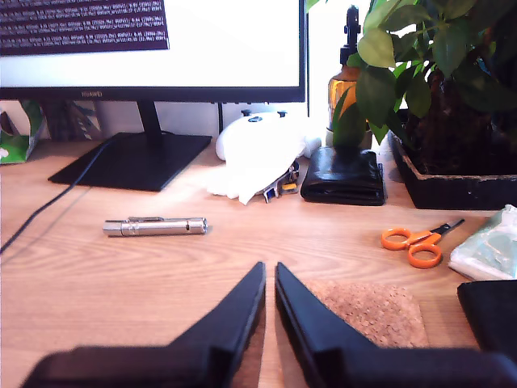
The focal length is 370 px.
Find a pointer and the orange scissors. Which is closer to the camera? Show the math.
Pointer: at (155, 227), depth ≈ 39.2 cm
Orange scissors: at (414, 245), depth ≈ 34.4 cm
Depths: 34.4 < 39.2
Answer: orange scissors
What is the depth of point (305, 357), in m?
0.078
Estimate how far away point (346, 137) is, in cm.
49.3
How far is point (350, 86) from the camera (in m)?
0.461
